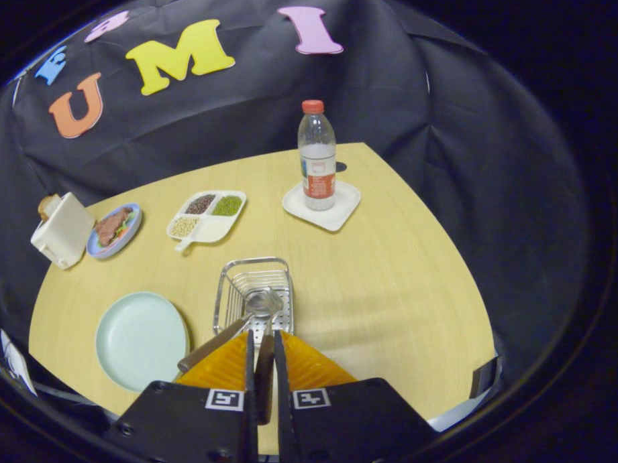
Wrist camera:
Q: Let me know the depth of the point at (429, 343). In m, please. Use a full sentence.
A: The point at (429, 343) lies at roughly 0.228 m from the camera.
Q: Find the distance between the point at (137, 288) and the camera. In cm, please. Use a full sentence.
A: The z-distance from the camera to the point at (137, 288) is 29.1 cm.
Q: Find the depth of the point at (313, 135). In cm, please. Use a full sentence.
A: The range from the camera to the point at (313, 135) is 30.4 cm.
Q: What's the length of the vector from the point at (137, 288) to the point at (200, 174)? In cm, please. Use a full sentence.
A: A string stretched from the point at (137, 288) to the point at (200, 174) would measure 43.6 cm.
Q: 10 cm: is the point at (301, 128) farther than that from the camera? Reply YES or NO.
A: YES
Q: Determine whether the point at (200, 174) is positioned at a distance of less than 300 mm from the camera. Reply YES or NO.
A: NO
